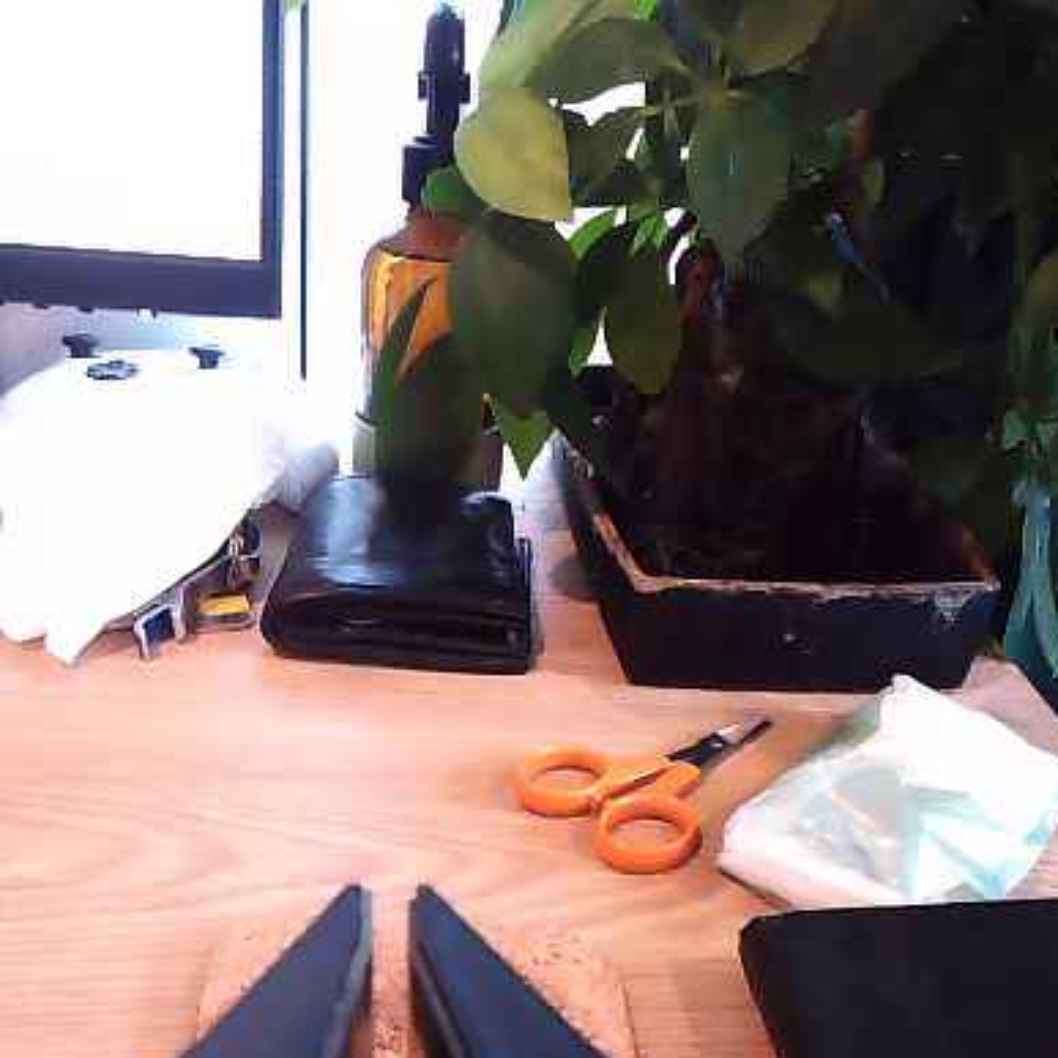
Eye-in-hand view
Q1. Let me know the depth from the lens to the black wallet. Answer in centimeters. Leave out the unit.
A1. 42.4

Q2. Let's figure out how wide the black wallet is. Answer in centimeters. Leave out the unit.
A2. 9.0

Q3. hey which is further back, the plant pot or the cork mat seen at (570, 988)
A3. plant pot

